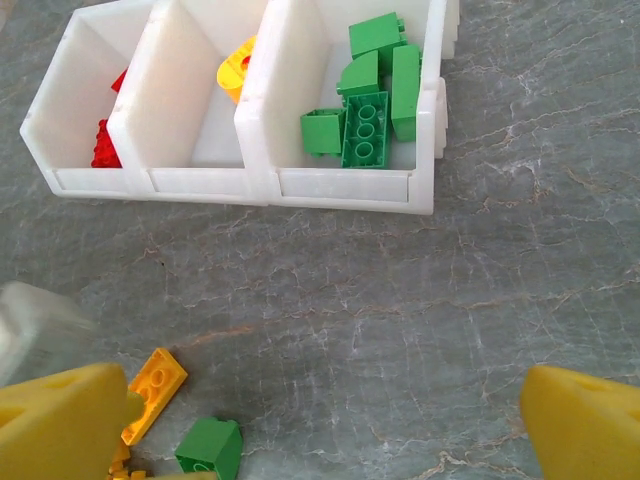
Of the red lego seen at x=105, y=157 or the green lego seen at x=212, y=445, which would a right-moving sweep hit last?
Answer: the green lego
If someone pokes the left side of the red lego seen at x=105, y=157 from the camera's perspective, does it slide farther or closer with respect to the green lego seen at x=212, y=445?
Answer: closer
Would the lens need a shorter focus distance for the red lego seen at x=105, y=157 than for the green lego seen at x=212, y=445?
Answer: no
